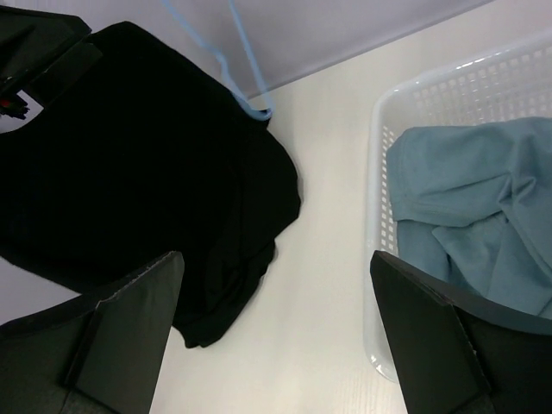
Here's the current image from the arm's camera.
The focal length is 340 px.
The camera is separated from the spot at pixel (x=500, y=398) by 0.066 meters.
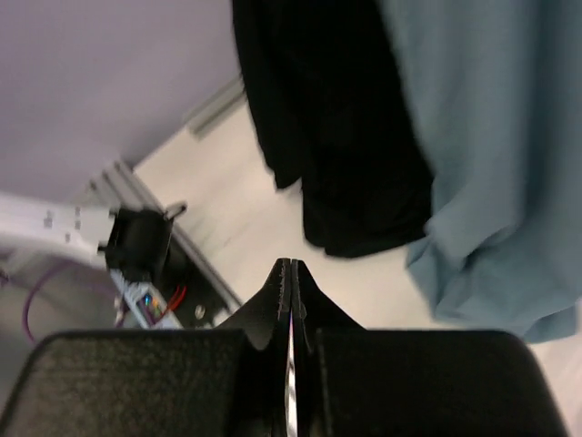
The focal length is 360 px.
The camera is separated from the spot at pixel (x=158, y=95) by 0.672 meters.
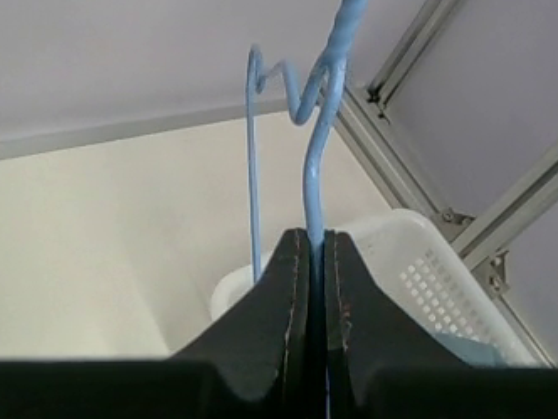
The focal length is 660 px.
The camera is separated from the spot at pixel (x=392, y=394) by 0.036 meters.
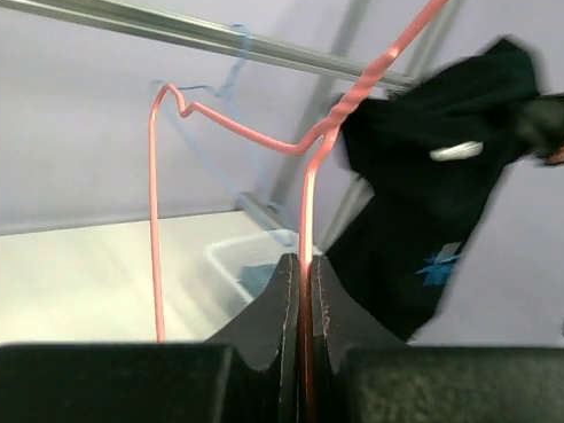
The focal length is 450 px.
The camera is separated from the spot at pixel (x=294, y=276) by 0.121 meters.
